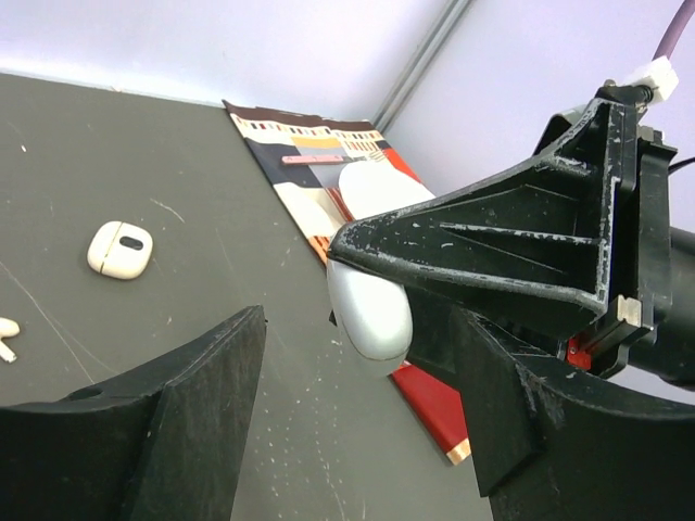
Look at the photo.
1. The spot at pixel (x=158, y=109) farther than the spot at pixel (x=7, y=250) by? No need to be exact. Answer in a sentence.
In this image, the spot at pixel (x=158, y=109) is behind the spot at pixel (x=7, y=250) by roughly 0.21 meters.
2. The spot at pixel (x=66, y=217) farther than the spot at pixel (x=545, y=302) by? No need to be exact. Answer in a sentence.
In this image, the spot at pixel (x=66, y=217) is behind the spot at pixel (x=545, y=302) by roughly 0.25 meters.
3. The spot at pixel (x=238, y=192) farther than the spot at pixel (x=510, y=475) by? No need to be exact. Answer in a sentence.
In this image, the spot at pixel (x=238, y=192) is behind the spot at pixel (x=510, y=475) by roughly 0.42 meters.
